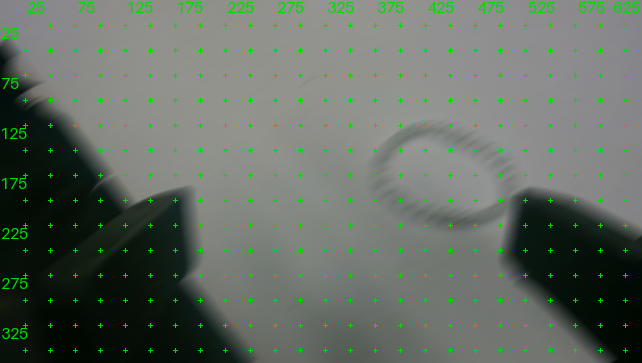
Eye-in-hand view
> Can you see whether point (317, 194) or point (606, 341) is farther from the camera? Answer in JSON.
{"value": "point (317, 194)"}
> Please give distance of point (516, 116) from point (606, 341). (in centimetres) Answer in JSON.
{"value_cm": 14.8}
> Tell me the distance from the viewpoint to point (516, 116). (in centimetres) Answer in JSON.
{"value_cm": 18.6}
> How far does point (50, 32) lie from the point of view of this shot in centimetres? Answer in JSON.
{"value_cm": 22.5}
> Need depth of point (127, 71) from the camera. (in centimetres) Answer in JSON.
{"value_cm": 20.7}
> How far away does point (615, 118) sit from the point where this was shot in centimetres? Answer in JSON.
{"value_cm": 18.4}
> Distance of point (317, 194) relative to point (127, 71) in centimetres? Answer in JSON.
{"value_cm": 14.7}
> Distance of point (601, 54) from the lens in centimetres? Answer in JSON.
{"value_cm": 20.5}
